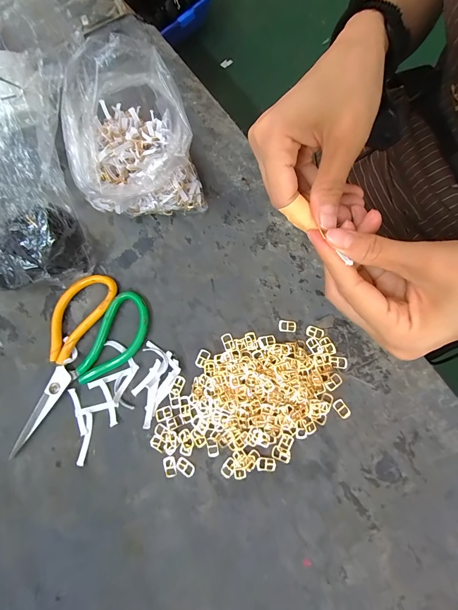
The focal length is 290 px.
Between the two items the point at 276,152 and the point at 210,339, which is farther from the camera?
the point at 210,339

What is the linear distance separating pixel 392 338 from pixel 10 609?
1.370ft

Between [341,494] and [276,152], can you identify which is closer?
[276,152]

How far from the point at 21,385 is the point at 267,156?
0.347 meters

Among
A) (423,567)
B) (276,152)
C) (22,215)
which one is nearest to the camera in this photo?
(276,152)

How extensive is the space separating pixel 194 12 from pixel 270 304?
4.177 feet

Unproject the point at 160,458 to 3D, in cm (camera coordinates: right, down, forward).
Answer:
(-6.8, 14.6, 32.7)

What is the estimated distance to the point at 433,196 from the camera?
284 mm

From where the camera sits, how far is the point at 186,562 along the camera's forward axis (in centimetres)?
31.8

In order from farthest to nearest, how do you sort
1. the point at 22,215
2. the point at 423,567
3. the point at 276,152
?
1. the point at 423,567
2. the point at 22,215
3. the point at 276,152

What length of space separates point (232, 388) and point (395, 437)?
16.8cm

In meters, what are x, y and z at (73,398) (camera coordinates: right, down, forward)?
(-0.162, 0.090, 0.329)

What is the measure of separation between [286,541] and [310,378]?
0.144 metres

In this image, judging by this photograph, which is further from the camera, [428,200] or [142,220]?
[142,220]

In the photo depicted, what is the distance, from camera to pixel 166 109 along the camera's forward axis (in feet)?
0.936

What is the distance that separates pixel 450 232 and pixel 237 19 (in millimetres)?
1456

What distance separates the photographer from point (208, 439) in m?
0.324

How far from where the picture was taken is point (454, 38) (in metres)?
0.177

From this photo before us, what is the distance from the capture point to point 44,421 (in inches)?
12.99

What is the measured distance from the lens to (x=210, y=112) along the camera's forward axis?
33.8 centimetres

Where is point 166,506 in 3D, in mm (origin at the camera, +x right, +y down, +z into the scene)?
(-60, 186, 325)

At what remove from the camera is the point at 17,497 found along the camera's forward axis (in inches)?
13.10

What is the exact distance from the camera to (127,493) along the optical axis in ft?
1.074
